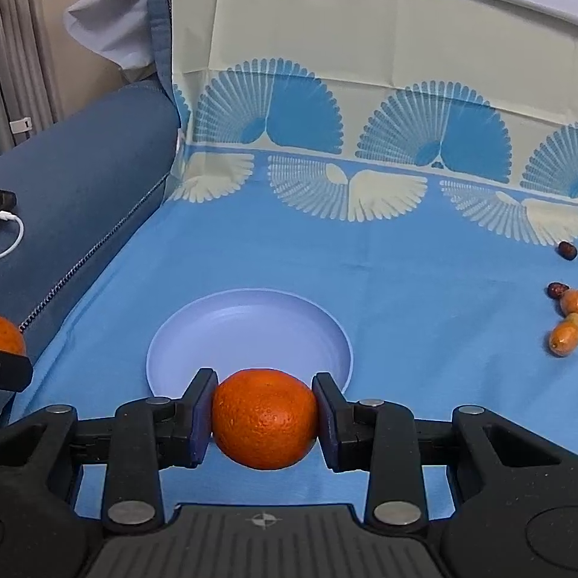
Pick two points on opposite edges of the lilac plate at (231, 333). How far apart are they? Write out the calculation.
True span: about 20.5 cm
Edge pixels: (149, 346), (347, 336)
Span in pixels = sqrt((347 - 149)^2 + (346 - 336)^2) = 198 px
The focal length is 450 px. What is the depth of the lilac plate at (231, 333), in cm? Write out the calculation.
Distance from the camera = focal length * true span / span in pixels = 450 * 20.5 / 198 = 46.6 cm
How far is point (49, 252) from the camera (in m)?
0.490
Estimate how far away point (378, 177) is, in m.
0.761
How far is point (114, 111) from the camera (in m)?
0.701
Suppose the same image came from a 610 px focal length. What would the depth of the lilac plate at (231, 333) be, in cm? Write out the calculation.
Distance from the camera = focal length * true span / span in pixels = 610 * 20.5 / 198 = 63.2 cm
